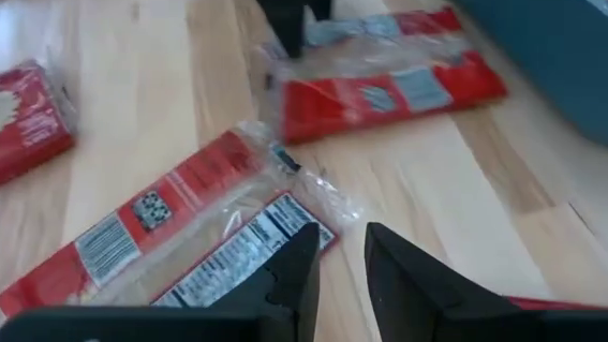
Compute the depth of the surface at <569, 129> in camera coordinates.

The camera is 23.9 centimetres from the surface at <569, 129>.

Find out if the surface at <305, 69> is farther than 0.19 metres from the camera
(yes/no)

Yes.

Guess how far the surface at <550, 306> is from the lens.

Roughly 17.3 centimetres.

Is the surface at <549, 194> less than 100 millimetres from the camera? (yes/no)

No.

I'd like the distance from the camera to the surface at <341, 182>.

Maybe 22.7 centimetres.

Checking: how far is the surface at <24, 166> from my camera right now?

Approximately 24.1 centimetres.

